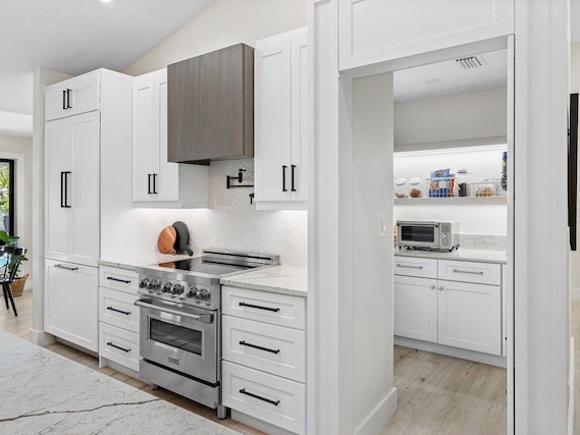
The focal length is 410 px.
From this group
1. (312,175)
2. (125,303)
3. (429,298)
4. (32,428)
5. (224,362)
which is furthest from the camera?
(429,298)

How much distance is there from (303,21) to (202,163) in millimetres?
1324

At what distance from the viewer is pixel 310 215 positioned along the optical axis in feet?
6.91

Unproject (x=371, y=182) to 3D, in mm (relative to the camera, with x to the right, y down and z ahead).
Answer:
(480, -204, 2411)

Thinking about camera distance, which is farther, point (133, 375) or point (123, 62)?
point (123, 62)

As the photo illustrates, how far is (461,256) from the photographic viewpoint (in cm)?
356

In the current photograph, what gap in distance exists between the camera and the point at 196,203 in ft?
11.1

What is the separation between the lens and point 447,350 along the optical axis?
3627 millimetres

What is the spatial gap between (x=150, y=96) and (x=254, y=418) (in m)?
2.56

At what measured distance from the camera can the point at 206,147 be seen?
2.84m

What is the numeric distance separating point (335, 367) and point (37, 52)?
3597mm

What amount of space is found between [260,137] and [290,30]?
0.91 meters

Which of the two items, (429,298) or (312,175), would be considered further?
(429,298)

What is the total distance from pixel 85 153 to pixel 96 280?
1.08 meters

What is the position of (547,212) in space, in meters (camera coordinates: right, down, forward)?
(0.96, -0.02, 1.54)

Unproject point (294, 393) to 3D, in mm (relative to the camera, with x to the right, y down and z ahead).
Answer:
(22, 965, 2235)

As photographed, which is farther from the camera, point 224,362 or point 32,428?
point 224,362

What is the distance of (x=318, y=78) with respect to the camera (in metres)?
2.07

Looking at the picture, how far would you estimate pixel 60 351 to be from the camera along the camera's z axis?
367cm

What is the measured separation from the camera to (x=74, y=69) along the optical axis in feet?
12.7

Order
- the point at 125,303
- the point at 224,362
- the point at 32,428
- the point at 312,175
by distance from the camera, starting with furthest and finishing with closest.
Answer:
the point at 125,303
the point at 224,362
the point at 312,175
the point at 32,428

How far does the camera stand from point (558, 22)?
1496 mm

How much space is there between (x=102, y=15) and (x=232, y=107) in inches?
61.1
